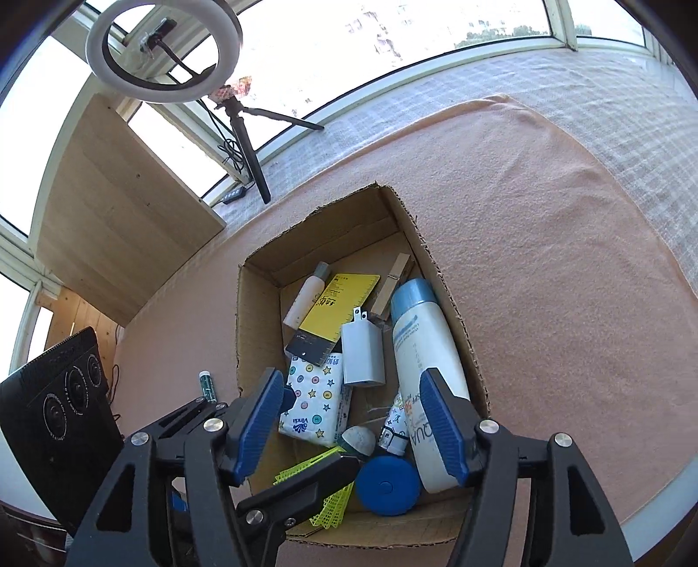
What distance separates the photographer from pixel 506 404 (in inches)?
6.36

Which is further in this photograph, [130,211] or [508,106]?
[130,211]

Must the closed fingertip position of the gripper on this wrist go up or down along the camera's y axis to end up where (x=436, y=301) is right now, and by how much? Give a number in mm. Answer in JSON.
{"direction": "up", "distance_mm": 37}

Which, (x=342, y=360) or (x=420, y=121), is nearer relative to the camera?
(x=342, y=360)

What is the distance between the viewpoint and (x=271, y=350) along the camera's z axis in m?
0.252

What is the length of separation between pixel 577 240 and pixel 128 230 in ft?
2.354

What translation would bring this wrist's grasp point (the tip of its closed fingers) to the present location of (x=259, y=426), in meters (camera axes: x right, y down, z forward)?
(-0.032, 0.005, -0.049)

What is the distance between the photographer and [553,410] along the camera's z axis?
141 mm

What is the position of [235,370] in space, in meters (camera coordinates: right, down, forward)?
(-0.141, 0.084, 0.302)

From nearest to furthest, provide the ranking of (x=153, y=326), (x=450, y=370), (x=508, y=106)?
1. (x=450, y=370)
2. (x=508, y=106)
3. (x=153, y=326)

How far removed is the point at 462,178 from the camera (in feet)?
0.824

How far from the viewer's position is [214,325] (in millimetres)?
358

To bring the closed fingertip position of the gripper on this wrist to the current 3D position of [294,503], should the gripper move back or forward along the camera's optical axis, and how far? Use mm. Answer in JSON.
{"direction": "back", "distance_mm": 49}

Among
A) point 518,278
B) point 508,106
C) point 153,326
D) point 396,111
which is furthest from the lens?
point 153,326

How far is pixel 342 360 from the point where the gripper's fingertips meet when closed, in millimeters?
77

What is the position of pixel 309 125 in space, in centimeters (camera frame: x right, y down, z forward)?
(-7.7, -33.6, 42.6)

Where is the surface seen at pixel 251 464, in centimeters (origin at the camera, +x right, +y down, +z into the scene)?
(-3.0, 4.9, 6.8)

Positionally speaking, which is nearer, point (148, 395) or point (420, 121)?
point (420, 121)

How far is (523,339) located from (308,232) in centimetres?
21.0

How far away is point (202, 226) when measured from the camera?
0.452 m

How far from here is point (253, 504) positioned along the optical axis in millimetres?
74

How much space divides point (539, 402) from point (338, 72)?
2.003 ft

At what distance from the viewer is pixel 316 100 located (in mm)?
442

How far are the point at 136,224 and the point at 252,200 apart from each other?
263 mm

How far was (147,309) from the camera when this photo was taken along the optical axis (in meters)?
0.553

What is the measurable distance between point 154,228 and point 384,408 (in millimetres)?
536

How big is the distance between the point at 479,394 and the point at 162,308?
60.5 centimetres
